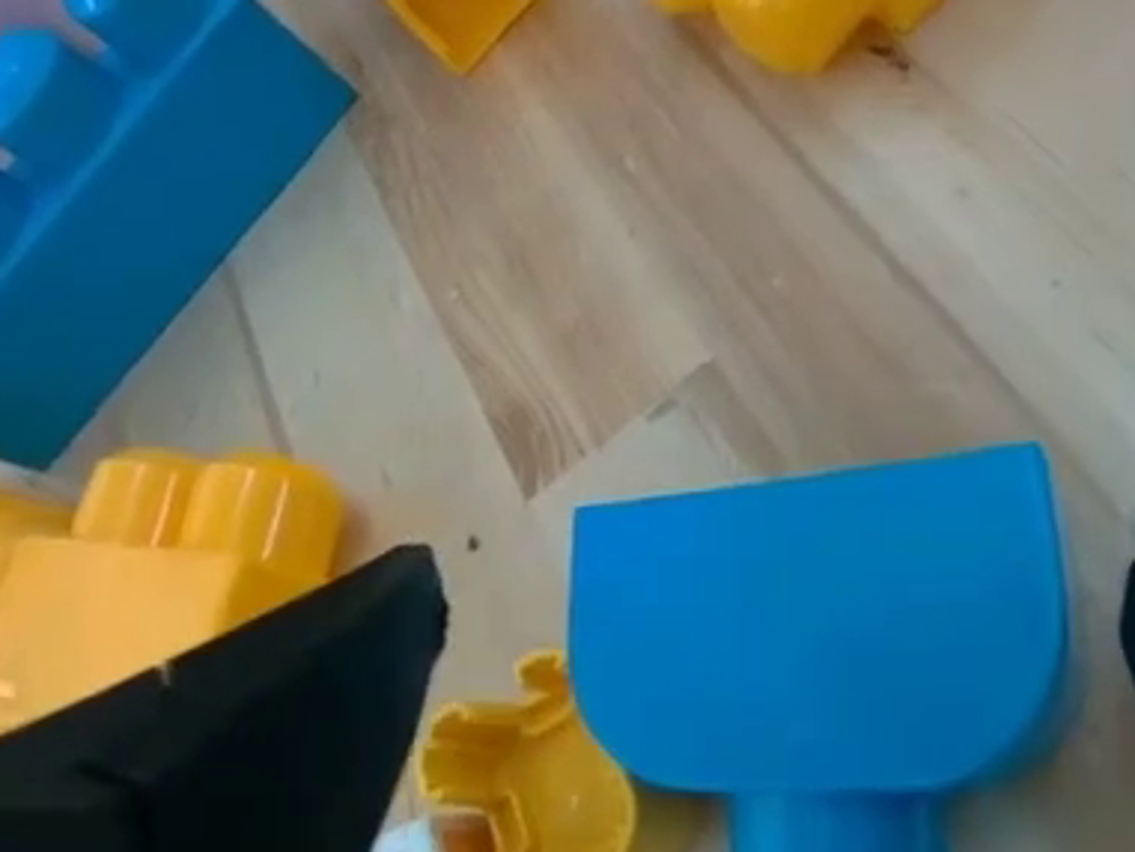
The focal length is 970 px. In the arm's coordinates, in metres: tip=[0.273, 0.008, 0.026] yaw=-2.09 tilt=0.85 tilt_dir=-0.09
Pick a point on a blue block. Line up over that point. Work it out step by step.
Blue block: at (820, 636)
Where the gripper would land: (803, 600)
Gap right in the image ≈ 0.002 m
Gap up in the image ≈ -0.005 m
Image right, in the arm's axes = (cos(yaw), sin(yaw)) = (cos(-2.09), sin(-2.09)) = (-0.496, -0.868)
Image up, in the arm's axes = (-sin(yaw), cos(yaw)) = (0.868, -0.496)
Move = gap right × image right + gap up × image up = 0.002 × (-0.496, -0.868) + (-0.005) × (0.868, -0.496) = (-0.005, 0.001) m
Target = tip + move = (0.273, 0.008) + (-0.005, 0.001) = (0.268, 0.009) m
Distance to move = √((-0.005)² + 0.001²) = 0.005 m
Lined up to begin with (within 0.02 m)? 0.005 < 0.02, so yes
